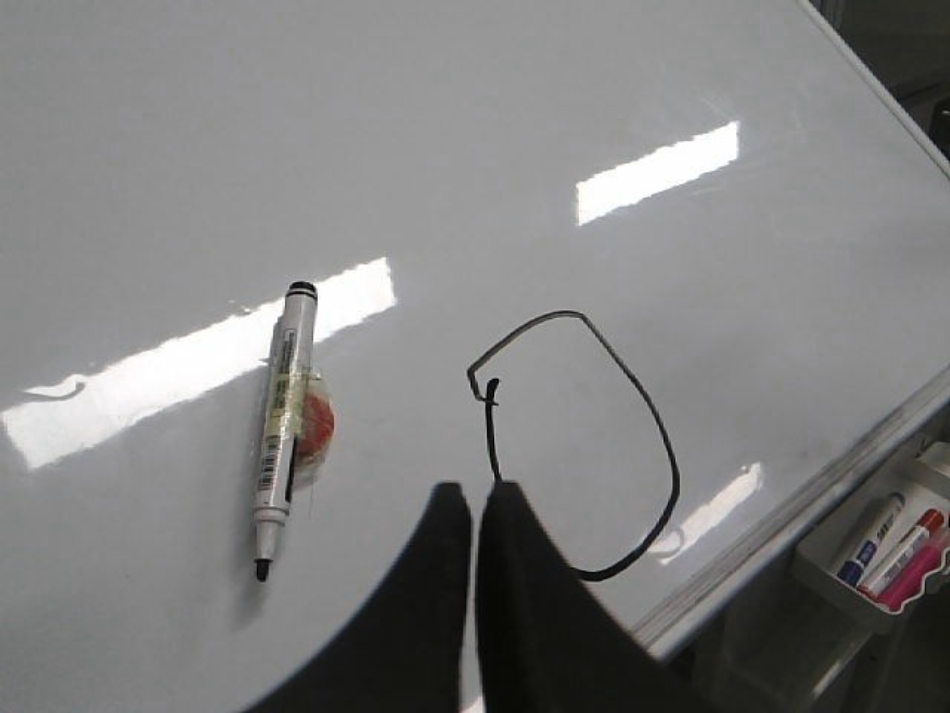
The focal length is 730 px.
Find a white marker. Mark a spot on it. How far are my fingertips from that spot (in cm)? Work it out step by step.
Where the fingertips would meet: pixel (473, 535), depth ≈ 11.6 cm
White marker: pixel (291, 348), depth ≈ 33.5 cm
Forward = object depth − fingertip depth = 33.5 − 11.6 = 21.9 cm
Right of the fingertips ≈ -8.4 cm
Down from the fingertips ≈ -2.3 cm
Total distance = √(forward² + right² + down²) = √(21.9² + (-8.4)² + (-2.3)²) = 23.6 cm
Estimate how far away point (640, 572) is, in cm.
37.6
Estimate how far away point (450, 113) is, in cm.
48.1
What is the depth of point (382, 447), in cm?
35.1
